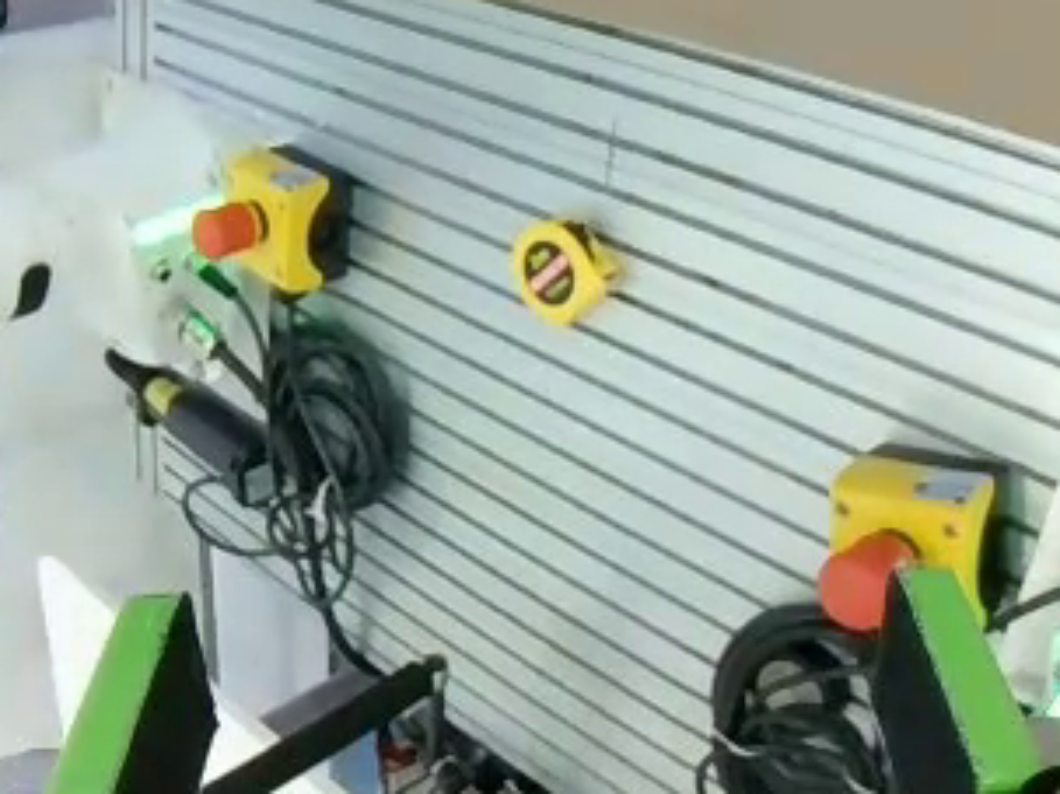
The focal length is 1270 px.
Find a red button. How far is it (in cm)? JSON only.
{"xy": [851, 585], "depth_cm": 55.9}
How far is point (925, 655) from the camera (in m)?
0.121
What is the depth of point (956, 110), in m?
0.428
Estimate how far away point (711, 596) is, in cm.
74.8
